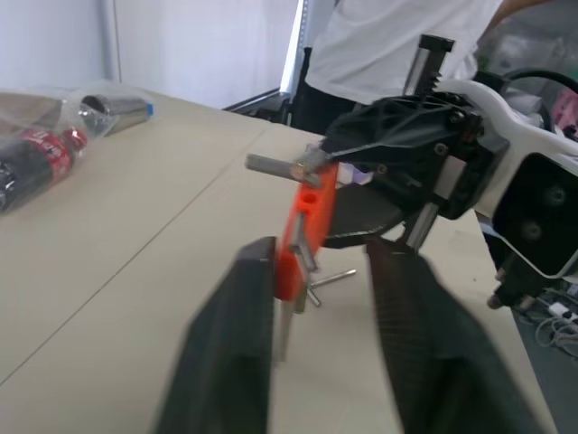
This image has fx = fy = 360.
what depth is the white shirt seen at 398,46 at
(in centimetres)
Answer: 83.8 centimetres
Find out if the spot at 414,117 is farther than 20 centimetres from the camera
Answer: no
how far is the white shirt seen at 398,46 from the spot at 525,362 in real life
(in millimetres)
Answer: 745 millimetres
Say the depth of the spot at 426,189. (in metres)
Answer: 0.162 metres
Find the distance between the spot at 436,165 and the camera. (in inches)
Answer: 6.1 inches
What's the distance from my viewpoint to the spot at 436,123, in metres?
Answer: 0.141 metres
